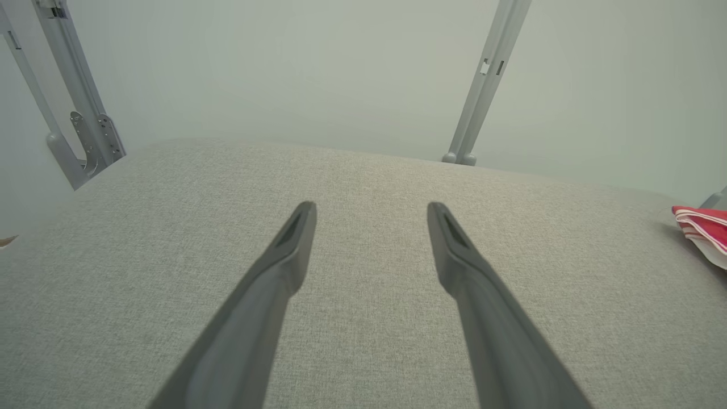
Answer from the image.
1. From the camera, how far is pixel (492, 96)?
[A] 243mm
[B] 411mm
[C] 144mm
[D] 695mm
[D]
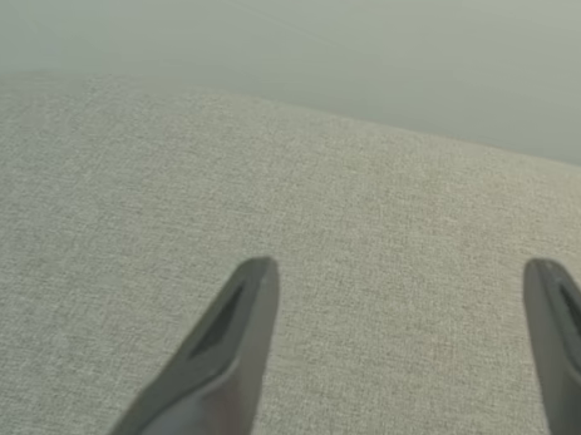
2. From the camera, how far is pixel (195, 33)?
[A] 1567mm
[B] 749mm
[B]
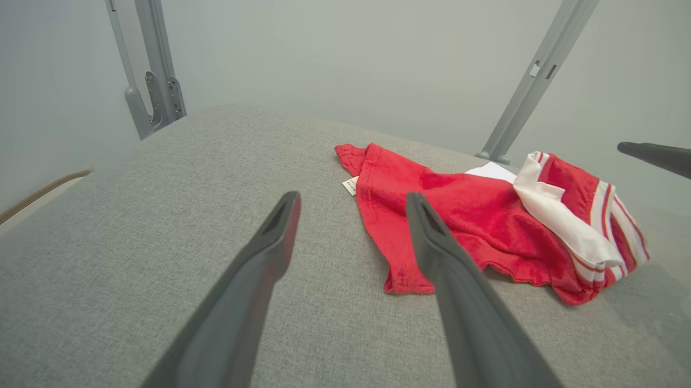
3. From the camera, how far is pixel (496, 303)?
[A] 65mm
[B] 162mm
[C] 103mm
[A]
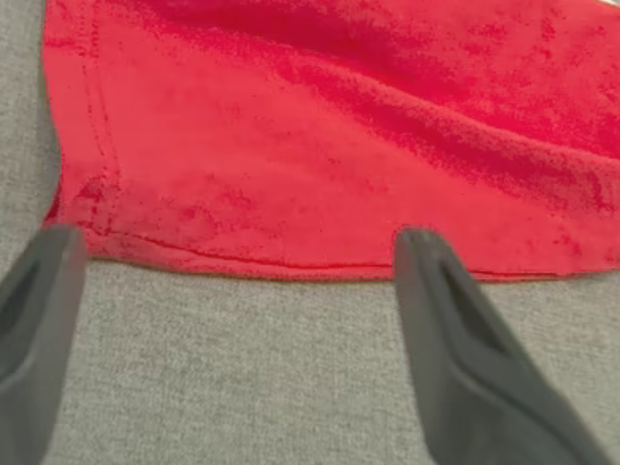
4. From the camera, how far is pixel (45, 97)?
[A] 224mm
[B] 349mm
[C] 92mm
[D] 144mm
[A]
